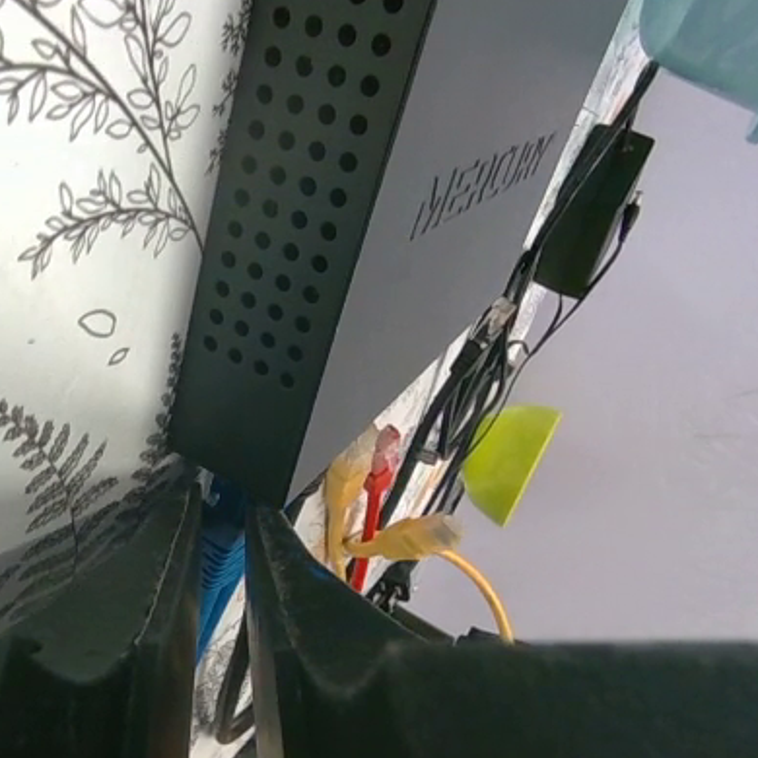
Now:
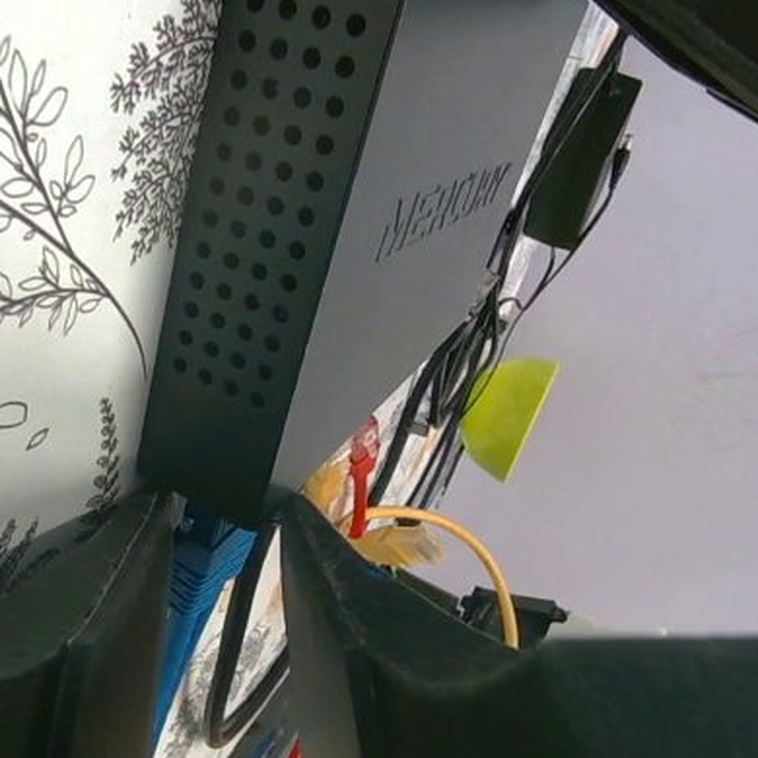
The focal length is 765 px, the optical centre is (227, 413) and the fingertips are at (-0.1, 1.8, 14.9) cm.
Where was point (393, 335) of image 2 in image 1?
[423, 316]
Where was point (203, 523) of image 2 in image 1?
[228, 498]
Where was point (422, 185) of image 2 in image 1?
[461, 160]
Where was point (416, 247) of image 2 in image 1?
[452, 224]
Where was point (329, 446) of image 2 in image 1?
[351, 431]
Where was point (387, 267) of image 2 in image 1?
[421, 246]
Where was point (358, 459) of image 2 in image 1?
[377, 473]
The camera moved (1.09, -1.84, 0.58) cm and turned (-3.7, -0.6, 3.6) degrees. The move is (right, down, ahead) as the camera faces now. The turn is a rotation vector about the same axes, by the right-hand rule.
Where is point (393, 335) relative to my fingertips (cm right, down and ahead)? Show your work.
Match in image 1: (423, 316)
Lens distortion: small
With the camera's turn undone = (423, 316) rotated by (3.7, 0.6, -3.6) degrees = (426, 252)
Shift in y = 252 − 335 = -83 px
Pixels from centre = 252 − 413 = -161 px
Depth = (focal length × move down − pixels from centre × move ahead) / shift = (765 × (-1.84) − (-161) × 0.58) / (-83) = (-1407.6 − (-93.38)) / (-83) = -1314.22 / (-83) = 15.8 cm
Right of the camera = (x − centre x) × depth / focal length = (393 − 227) × 15.8 / 765 = 3.4 cm
Down from the camera = (y − centre y) × depth / focal length = (335 − 413) × 15.8 / 765 = -1.6 cm
From the fingertips = (right, down, depth) − fingertips = (3.4, -1.6, 15.8) − (-0.1, 1.8, 14.9) = (3.5, -3.4, 0.9) cm
Between the fingers? no
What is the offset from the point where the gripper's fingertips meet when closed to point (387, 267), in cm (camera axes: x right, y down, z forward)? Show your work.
Match in image 1: (421, 246)
Lens distortion: small
With the camera's turn undone = (421, 246) rotated by (3.7, 0.6, -3.6) degrees = (420, 180)
Shift in y = 180 − 267 = -87 px
Pixels from centre = 180 − 413 = -233 px
Depth = (focal length × move down − pixels from centre × move ahead) / shift = (765 × (-1.84) − (-233) × 0.58) / (-87) = (-1407.6 − (-135.14)) / (-87) = -1272.46 / (-87) = 14.6 cm
Right of the camera = (x − centre x) × depth / focal length = (387 − 227) × 14.6 / 765 = 3.1 cm
Down from the camera = (y − centre y) × depth / focal length = (267 − 413) × 14.6 / 765 = -2.8 cm
From the fingertips = (right, down, depth) − fingertips = (3.1, -2.8, 14.6) − (-0.1, 1.8, 14.9) = (3.2, -4.6, -0.3) cm
Between the fingers? no
